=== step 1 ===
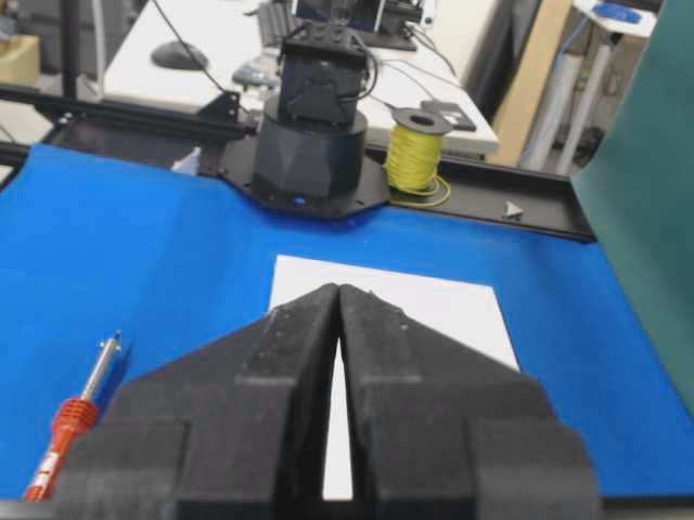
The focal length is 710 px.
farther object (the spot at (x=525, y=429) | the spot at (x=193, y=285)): spot at (x=193, y=285)
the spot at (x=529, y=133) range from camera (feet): 7.9
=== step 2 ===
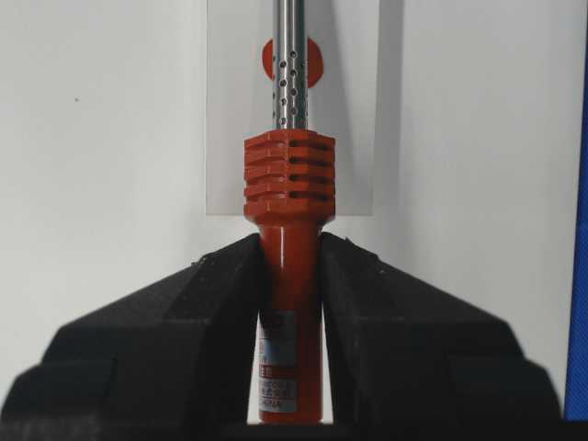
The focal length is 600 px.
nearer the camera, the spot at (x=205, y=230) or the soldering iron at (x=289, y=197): soldering iron at (x=289, y=197)
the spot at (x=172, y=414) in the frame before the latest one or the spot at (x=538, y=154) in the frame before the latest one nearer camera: spot at (x=172, y=414) in the frame before the latest one
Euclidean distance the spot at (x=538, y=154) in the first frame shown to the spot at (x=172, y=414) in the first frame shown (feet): 8.1
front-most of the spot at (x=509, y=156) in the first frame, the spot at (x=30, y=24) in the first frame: spot at (x=509, y=156) in the first frame
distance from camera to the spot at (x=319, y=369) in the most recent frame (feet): 0.5
